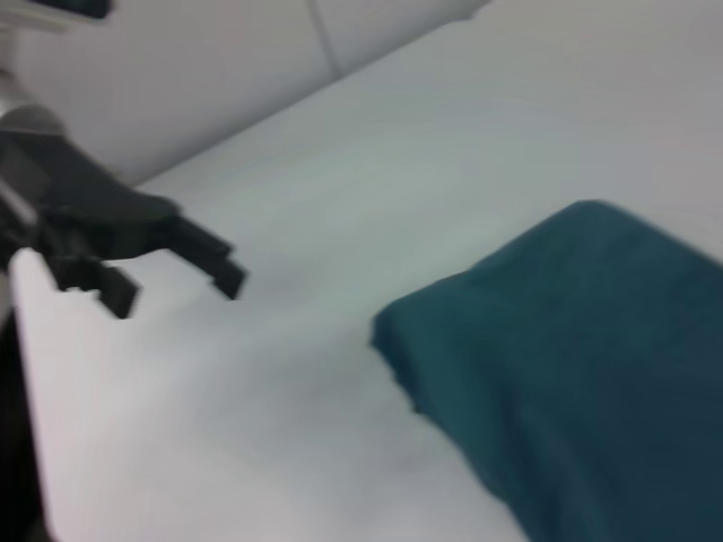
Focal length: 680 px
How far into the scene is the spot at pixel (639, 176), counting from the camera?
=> 20.4 inches
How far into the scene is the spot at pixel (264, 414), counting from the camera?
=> 18.3 inches
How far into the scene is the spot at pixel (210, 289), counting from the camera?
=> 22.9 inches
